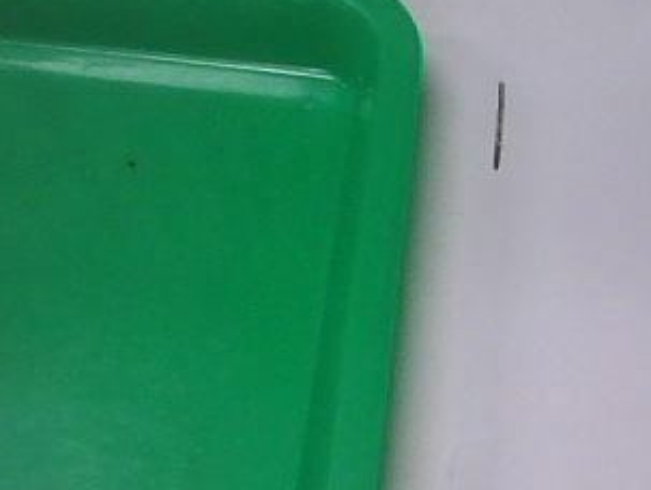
Please report the distance between the lens and the surface at (329, 125). -> 37.5 centimetres
The surface at (157, 458) — depth? -> 31.7 centimetres
i need the depth for the surface at (314, 54) -> 38.0 centimetres
How far into the scene is the surface at (269, 35), counting from the camera? -> 37.8 centimetres
Give me the range from the camera to the surface at (50, 402). -> 32.6 centimetres
What distance separates the surface at (624, 316) from the camera? -> 33.9 centimetres
I'd like the distance from the camera to the surface at (316, 265). -> 34.7 centimetres
